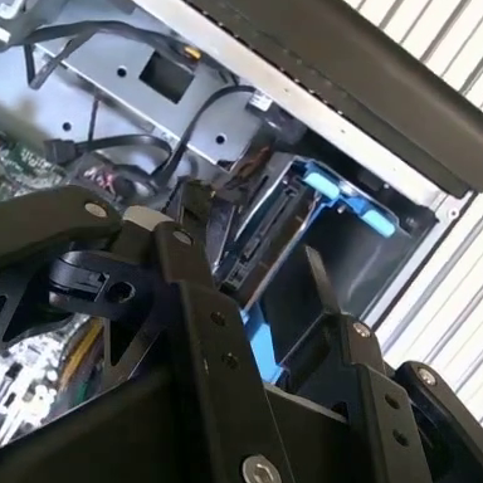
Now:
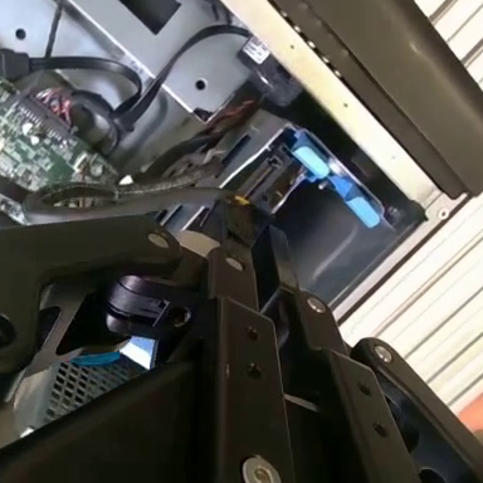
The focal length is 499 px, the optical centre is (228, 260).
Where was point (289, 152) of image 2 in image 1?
[302, 181]
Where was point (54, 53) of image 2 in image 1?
[95, 136]
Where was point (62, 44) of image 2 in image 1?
[101, 128]
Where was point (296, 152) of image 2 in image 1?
[307, 180]
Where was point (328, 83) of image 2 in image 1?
[323, 114]
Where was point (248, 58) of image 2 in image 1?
[255, 108]
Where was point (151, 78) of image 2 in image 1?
[178, 142]
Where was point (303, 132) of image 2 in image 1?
[312, 162]
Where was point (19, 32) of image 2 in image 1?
[65, 125]
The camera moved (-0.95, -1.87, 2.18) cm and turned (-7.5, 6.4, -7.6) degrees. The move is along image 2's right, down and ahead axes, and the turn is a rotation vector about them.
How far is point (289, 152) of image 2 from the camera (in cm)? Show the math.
In image 1: (302, 181)
Lens distortion: small
With the camera's turn undone = (302, 181) rotated by (7.5, -6.4, 7.6) degrees = (261, 121)
Shift in y = 121 - 152 = -31 px
Pixels from centre = 121 - 260 = -139 px
Depth = (focal length · move down - pixels from centre · move ahead) / shift = (499 · (-1.87) - (-139) · 2.18) / (-31) = (-933.13 - (-303.02)) / (-31) = -630.11 / (-31) = 20.3 cm
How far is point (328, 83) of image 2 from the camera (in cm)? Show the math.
In image 1: (323, 114)
Lens distortion: small
With the camera's turn undone = (323, 114) rotated by (7.5, -6.4, 7.6) degrees = (293, 54)
Shift in x = 293 - 328 = -35 px
Pixels from centre = 293 - 228 = 65 px
Depth = (focal length · move right - pixels from centre · move ahead) / shift = (499 · (-0.95) - 65 · 2.18) / (-35) = (-474.05 - 141.7) / (-35) = -615.75 / (-35) = 17.6 cm
